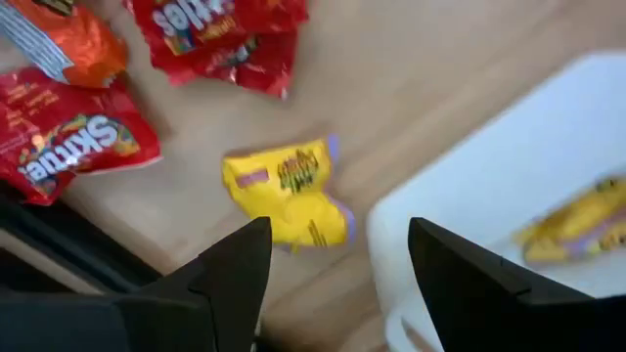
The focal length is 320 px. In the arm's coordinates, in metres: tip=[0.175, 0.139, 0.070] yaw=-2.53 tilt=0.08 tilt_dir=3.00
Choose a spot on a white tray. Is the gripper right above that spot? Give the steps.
White tray: at (517, 176)
Where the gripper would land: (325, 161)
Offset right in the picture ~ 0.124 m
Offset up in the picture ~ -0.018 m
Picture right, in the arm's axes = (cos(yaw), sin(yaw)) = (cos(-2.53), sin(-2.53)) = (-0.819, -0.574)
Picture up, in the arm's axes = (-sin(yaw), cos(yaw)) = (0.574, -0.819)
Move = offset right * picture right + offset up * picture up = 0.124 * (-0.819, -0.574) + (-0.018) * (0.574, -0.819) = (-0.112, -0.056) m
New position = tip + move = (0.175, 0.139) + (-0.112, -0.056) = (0.063, 0.083) m
Distance to move = sqrt((-0.112)**2 + (-0.056)**2) = 0.125 m
Lined up (within 0.02 m)? 0.125 >= 0.02, so no
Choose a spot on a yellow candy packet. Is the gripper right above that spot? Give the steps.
Yellow candy packet: at (289, 191)
Where the gripper would land: (325, 161)
Offset right in the picture ~ -0.021 m
Offset up in the picture ~ -0.016 m
Picture right, in the arm's axes = (cos(yaw), sin(yaw)) = (cos(-2.53), sin(-2.53)) = (-0.819, -0.574)
Picture up, in the arm's axes = (-sin(yaw), cos(yaw)) = (0.574, -0.819)
Move = offset right * picture right + offset up * picture up = -0.021 * (-0.819, -0.574) + (-0.016) * (0.574, -0.819) = (0.008, 0.025) m
New position = tip + move = (0.175, 0.139) + (0.008, 0.025) = (0.183, 0.164) m
Distance to move = sqrt(0.008**2 + 0.025**2) = 0.026 m
Lined up (within 0.02 m)? 0.026 >= 0.02, so no
